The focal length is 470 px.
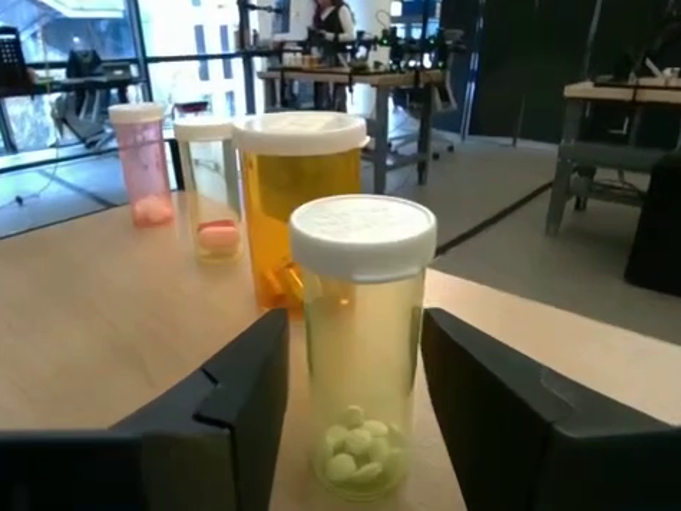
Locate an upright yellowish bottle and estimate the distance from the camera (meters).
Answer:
(360, 343), 0.094 meters

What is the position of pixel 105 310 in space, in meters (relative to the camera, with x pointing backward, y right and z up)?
(-0.169, -0.088, -0.021)

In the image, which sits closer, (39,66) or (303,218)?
(303,218)

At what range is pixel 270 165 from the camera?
5.82 inches

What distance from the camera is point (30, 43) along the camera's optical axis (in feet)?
12.004

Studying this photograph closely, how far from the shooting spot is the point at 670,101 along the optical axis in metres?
1.991

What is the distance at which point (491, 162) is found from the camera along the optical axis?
4042 millimetres

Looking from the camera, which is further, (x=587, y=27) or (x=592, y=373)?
(x=587, y=27)

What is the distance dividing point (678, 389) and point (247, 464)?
12.7cm

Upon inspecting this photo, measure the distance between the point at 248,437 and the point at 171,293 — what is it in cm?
12.8

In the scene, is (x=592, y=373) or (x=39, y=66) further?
(x=39, y=66)

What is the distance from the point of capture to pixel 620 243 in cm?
256.5

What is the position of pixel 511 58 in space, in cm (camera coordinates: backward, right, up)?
(-400.2, 146.2, 169.3)

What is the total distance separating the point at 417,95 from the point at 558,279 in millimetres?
1738

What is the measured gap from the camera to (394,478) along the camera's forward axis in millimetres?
106

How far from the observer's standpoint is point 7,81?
10.061 feet

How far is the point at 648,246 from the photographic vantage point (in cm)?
207.9

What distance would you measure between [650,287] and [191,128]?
243.7 cm
